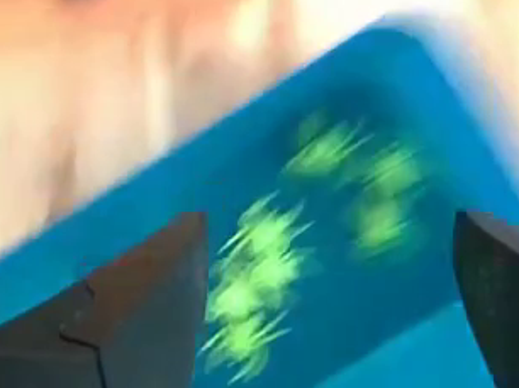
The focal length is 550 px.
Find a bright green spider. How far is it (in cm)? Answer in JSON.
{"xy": [380, 214], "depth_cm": 23.7}
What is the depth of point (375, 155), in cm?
23.7
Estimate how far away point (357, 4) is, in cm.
24.0
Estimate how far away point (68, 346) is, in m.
0.057
